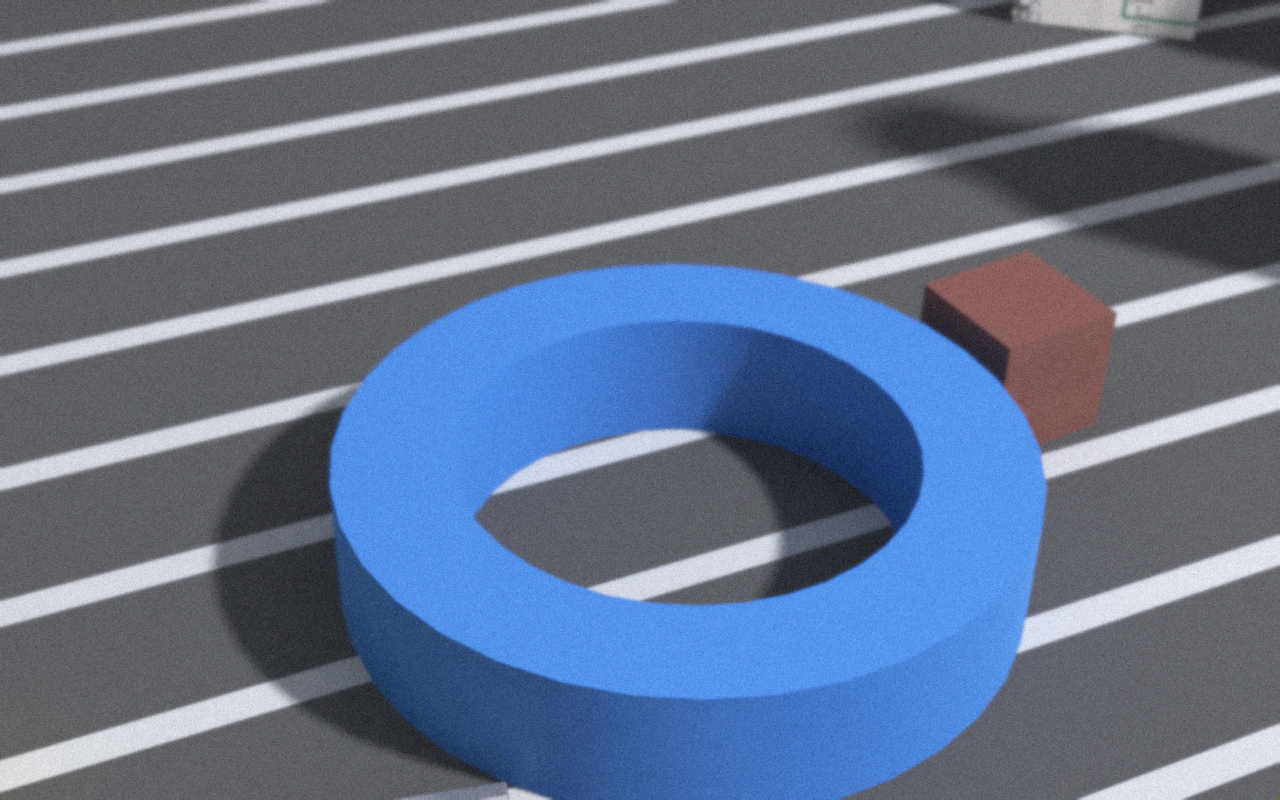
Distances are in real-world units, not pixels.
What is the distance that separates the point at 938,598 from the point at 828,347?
67 millimetres

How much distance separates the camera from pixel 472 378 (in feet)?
1.05

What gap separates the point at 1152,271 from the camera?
399mm

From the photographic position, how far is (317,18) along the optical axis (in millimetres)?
497

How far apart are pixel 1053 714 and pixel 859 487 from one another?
2.40 inches

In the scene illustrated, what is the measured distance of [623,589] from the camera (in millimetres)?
313

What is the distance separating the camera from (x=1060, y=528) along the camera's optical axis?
329 millimetres

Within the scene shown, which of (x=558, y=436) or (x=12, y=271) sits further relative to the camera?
(x=12, y=271)

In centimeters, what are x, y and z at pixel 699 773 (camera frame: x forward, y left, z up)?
(26.7, -0.8, -5.3)

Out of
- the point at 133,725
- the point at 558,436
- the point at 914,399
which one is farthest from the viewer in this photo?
the point at 558,436

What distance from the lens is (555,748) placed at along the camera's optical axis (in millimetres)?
269

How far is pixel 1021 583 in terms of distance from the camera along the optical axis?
0.28 m

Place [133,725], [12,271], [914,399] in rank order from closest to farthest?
1. [133,725]
2. [914,399]
3. [12,271]

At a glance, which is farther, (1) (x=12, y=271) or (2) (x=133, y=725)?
(1) (x=12, y=271)

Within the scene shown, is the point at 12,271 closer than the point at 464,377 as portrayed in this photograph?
No

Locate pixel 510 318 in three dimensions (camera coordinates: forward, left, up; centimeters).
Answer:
(33.6, 2.3, 1.4)

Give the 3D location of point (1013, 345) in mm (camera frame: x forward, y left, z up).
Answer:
(331, -65, 10)

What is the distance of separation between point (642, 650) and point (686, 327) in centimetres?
8.6

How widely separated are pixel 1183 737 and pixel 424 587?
117mm

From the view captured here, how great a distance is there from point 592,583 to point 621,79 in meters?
0.19

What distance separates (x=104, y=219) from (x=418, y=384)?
126mm

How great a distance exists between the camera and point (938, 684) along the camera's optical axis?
275 millimetres

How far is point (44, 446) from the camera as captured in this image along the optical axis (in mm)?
343
